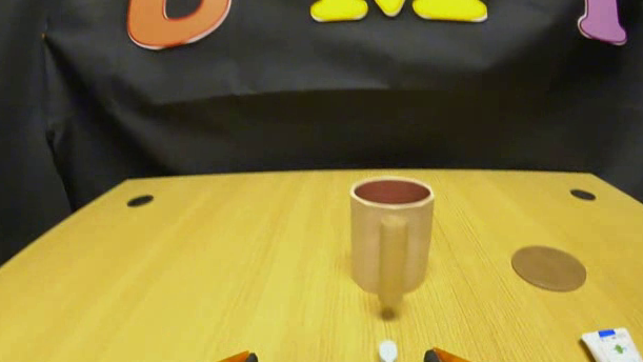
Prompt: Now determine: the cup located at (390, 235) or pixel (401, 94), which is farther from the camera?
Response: Pixel (401, 94), it's more distant.

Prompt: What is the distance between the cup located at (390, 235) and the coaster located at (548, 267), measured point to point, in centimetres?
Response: I'd say 21.9 centimetres.

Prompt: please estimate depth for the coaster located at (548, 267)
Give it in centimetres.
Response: Roughly 30.2 centimetres from the viewpoint.

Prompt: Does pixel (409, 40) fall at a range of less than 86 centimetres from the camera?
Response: yes

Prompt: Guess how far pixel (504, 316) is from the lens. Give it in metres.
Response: Somewhere near 0.242 metres.

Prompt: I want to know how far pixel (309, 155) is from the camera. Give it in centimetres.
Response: The depth is 67.3 centimetres.

